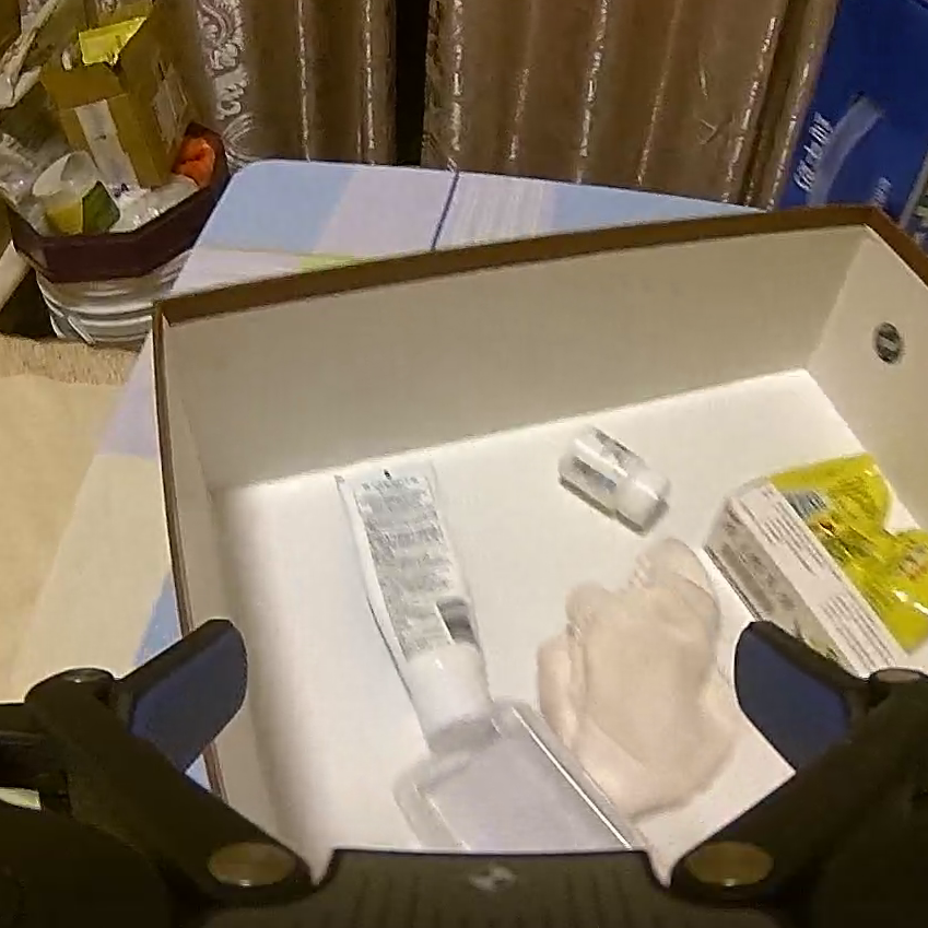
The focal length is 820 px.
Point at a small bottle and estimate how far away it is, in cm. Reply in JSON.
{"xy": [613, 480], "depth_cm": 36.4}
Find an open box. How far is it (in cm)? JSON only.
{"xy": [513, 254], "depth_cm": 32.2}
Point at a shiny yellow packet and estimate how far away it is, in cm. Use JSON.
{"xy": [894, 542], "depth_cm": 35.7}
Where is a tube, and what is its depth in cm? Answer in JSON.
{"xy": [416, 568], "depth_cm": 33.6}
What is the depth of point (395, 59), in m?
1.372
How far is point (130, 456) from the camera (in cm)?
37.7
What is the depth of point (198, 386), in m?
0.313
